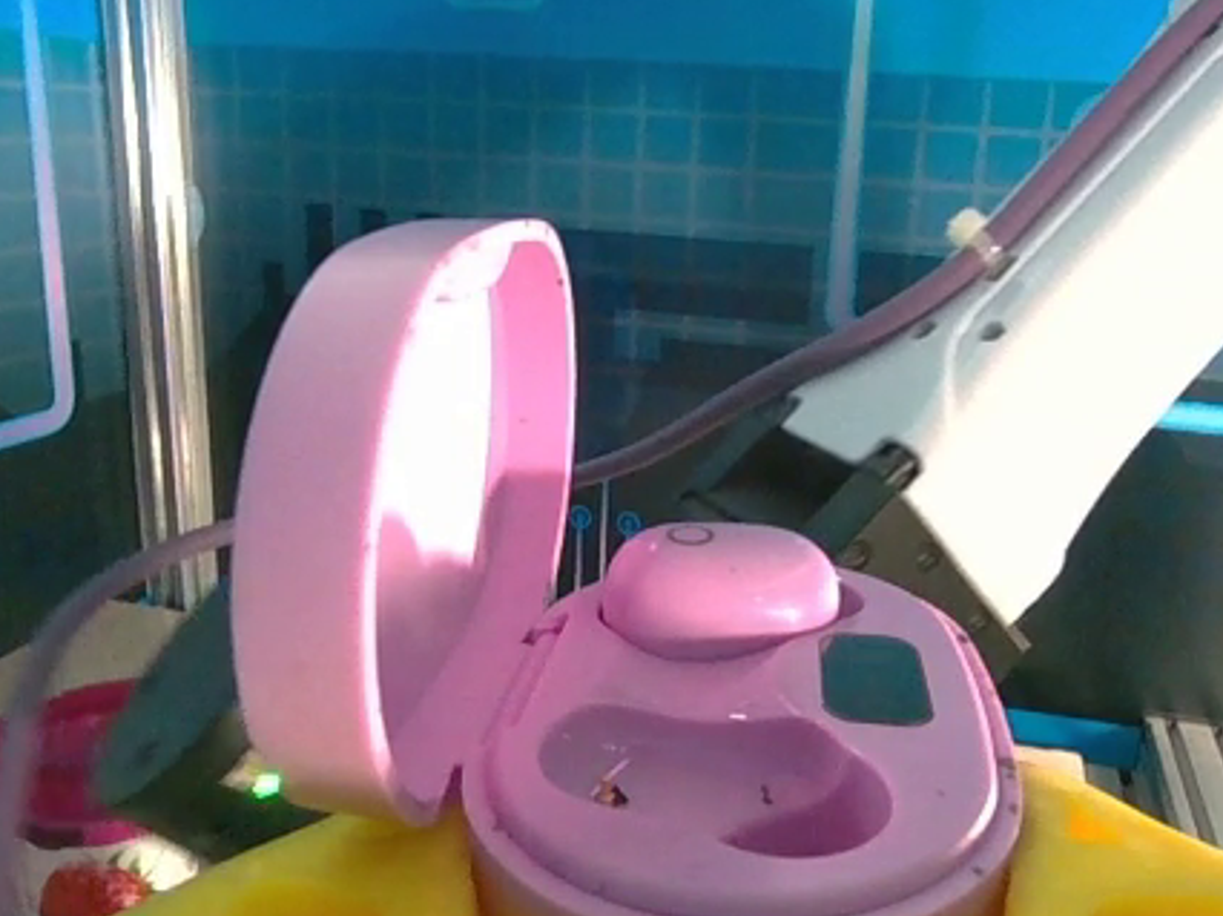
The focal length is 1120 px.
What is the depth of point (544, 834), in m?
0.069
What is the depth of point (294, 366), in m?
0.065
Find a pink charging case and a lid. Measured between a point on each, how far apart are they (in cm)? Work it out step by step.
Pink charging case: at (730, 765), depth ≈ 8.0 cm
Lid: at (397, 363), depth ≈ 6.5 cm
Difference across the image ≈ 3.4 cm
Depth difference = 8.0 − 6.5 = 1.5 cm
Straight-line distance = √(difference across the image² + depth difference²) = √(3.4² + 1.5²) = 3.7 cm
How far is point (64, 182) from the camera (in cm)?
75.3
